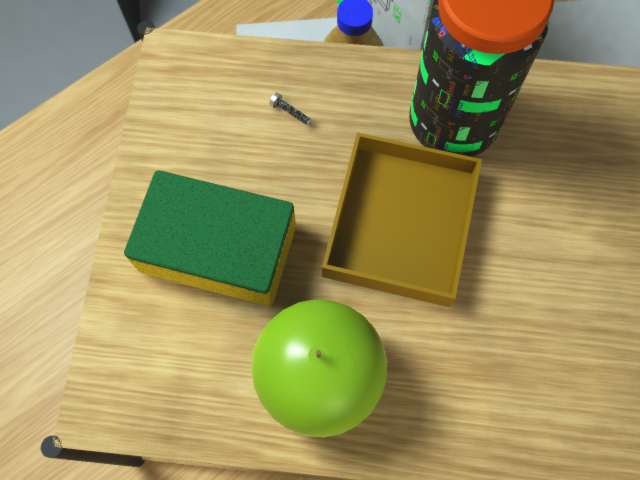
### Judging by depth only, is the sponge at (212, 237) nearer to the viewer than the bolt at (288, 108)? Answer yes or no.
Yes.

### How much farther from the viewer is pixel (383, 1) than the tray at (403, 219)? Tell me briefly.
The depth of pixel (383, 1) exceeds that of the tray at (403, 219) by 198 millimetres.

### Which is closer to where the photo was taken from, pixel (394, 12) or pixel (257, 177)? Tell me briefly.
Between pixel (394, 12) and pixel (257, 177), the one more in the foreground is pixel (257, 177).

### From the camera, how far is pixel (45, 82)? Tell me briefly.
Pixel (45, 82) appears at a camera distance of 1634 millimetres.

### From this vantage point, how far off is pixel (254, 230)? Tell me briefly.
The estimated depth of pixel (254, 230) from the camera is 438 millimetres.

